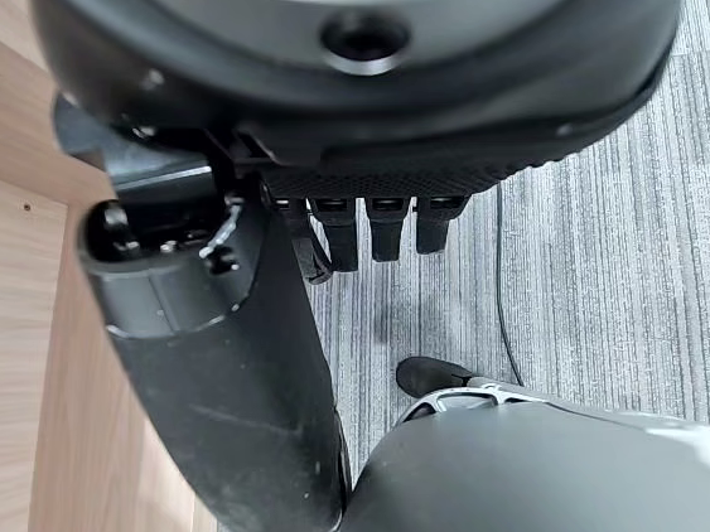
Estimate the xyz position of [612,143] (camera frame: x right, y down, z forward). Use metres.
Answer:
(0.374, -0.178, 0.579)

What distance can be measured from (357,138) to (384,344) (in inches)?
21.62

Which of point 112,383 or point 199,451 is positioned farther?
point 112,383

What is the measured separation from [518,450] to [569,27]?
9.7 cm

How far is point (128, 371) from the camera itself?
0.193 feet

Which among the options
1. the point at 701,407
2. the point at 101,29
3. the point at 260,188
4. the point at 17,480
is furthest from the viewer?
the point at 17,480

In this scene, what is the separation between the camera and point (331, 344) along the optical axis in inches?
23.70

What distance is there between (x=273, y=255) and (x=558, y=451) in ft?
0.30

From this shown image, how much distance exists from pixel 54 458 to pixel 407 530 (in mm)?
739

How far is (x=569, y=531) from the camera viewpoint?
0.219ft

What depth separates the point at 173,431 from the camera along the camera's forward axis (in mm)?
64

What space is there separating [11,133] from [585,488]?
0.59 m

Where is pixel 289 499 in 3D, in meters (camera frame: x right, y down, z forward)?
(-0.015, 0.052, 0.081)

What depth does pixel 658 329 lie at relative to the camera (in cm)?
50.9

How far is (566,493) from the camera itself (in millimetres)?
78

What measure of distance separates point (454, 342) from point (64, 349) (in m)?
0.63

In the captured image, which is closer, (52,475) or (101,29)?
(101,29)

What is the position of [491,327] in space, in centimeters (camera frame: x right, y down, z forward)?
(19.6, 8.9, 55.0)

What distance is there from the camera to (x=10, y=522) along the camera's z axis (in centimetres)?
53.8

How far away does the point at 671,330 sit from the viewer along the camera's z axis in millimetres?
505

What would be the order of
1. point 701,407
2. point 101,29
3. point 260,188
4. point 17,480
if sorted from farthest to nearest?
point 17,480 → point 701,407 → point 260,188 → point 101,29

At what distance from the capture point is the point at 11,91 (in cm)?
37.4

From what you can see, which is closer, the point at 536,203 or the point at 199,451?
the point at 199,451
